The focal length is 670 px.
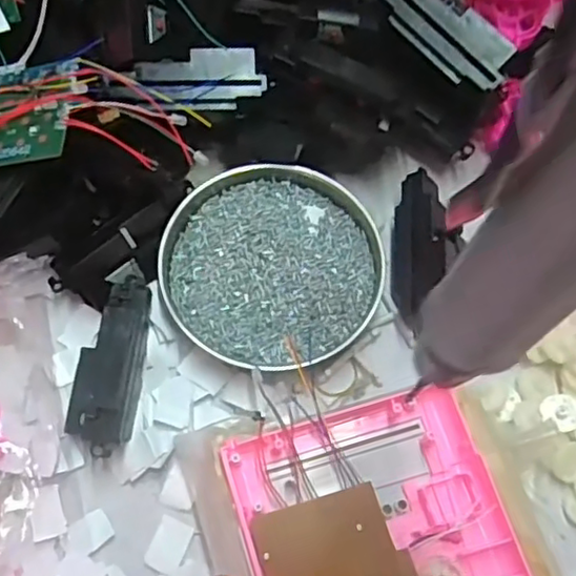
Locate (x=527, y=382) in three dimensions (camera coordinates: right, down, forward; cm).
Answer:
(14.6, 5.9, 41.5)

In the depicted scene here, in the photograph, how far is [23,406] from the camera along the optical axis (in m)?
0.396

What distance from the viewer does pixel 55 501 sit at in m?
0.367

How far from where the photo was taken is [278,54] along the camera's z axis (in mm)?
423

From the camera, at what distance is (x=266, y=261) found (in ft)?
1.383

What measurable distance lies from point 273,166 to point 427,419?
0.621ft

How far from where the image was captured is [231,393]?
0.405m

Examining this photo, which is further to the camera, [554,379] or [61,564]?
[554,379]

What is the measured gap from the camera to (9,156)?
14.49 inches

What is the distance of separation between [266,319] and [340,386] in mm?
61

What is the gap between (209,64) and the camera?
1.341ft

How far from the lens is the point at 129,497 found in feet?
1.241

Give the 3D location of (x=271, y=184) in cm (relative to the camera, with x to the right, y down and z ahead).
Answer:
(-1.2, -6.7, 44.7)

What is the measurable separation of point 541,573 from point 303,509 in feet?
0.409

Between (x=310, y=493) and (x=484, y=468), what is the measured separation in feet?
0.304

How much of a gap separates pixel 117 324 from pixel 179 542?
0.132m

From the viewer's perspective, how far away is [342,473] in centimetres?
35.7

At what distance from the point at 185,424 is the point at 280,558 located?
3.91 inches

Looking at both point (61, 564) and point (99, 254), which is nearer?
point (61, 564)

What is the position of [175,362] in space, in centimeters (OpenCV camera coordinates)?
(-7.1, 4.7, 41.0)
